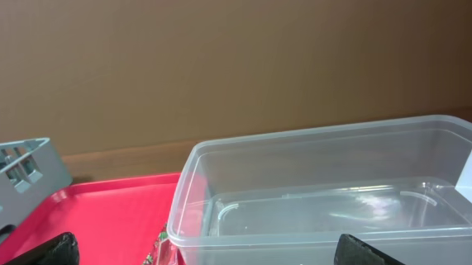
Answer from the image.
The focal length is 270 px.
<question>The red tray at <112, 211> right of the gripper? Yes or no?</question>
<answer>No.</answer>
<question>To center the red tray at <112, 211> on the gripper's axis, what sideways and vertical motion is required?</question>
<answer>Left: 15.3 cm, then down: 20.1 cm.</answer>
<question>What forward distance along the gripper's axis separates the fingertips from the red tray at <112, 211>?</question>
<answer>~27.5 cm.</answer>
